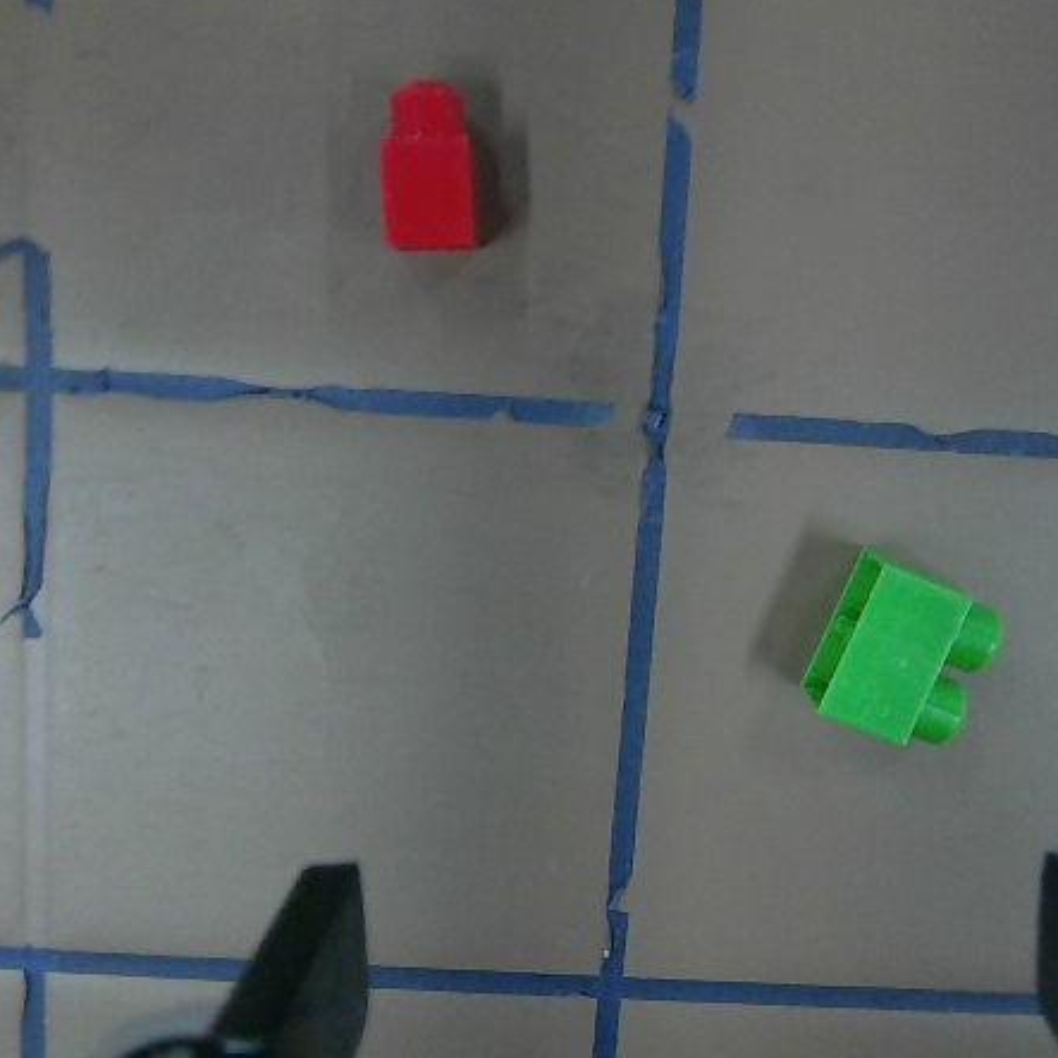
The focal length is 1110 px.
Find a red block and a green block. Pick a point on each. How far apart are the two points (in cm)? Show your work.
Red block: pixel (426, 151), depth ≈ 39.0 cm
Green block: pixel (903, 626), depth ≈ 41.7 cm
Gap across the image ≈ 24.4 cm
Depth gap = 41.7 - 39.0 = 2.7 cm
Straight-line distance = √(gap across the image² + depth gap²) = √(24.4² + 2.7²) = 24.5 cm
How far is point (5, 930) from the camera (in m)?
0.460
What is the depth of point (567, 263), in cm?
42.7
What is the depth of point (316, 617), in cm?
44.5
